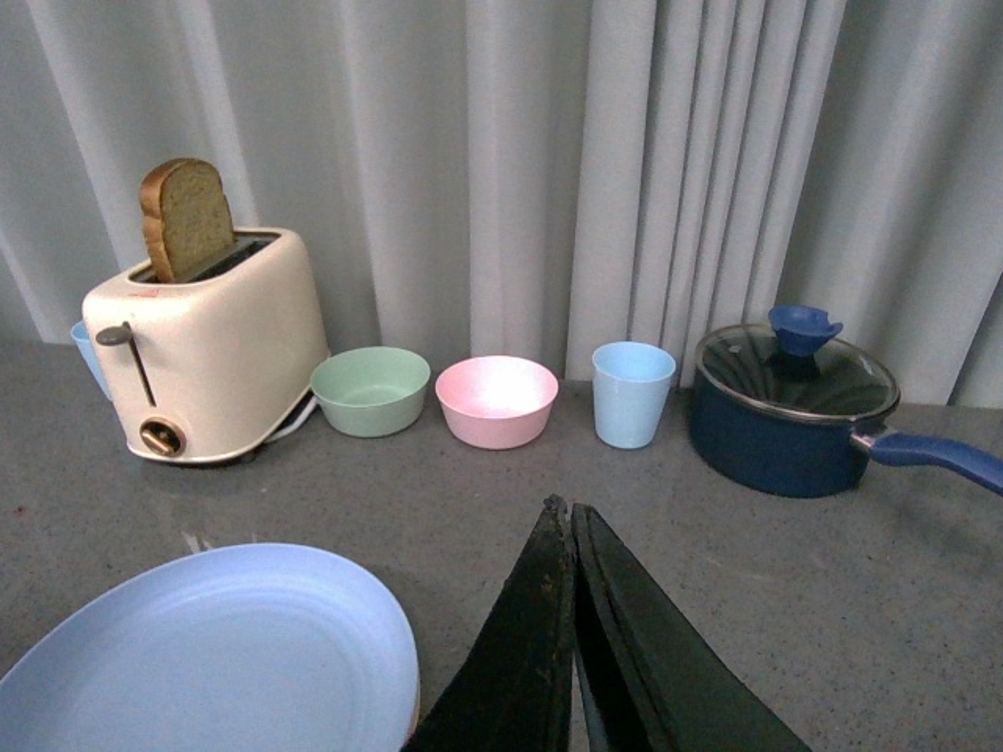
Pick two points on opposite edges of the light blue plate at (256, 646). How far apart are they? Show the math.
Real size: about 21.1 cm
Edge pixels: (33, 647), (414, 647)
Apparent size = 414 - 33 = 381 px
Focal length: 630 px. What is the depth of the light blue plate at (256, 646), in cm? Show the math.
Depth = focal length * real size / apparent size = 630 * 21.1 / 381 = 34.9 cm
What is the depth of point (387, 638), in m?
0.371
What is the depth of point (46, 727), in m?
0.330
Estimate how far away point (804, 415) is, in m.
0.478
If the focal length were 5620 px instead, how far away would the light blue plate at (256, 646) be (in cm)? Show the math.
Depth = focal length * real size / apparent size = 5620 * 21.1 / 381 = 311.2 cm
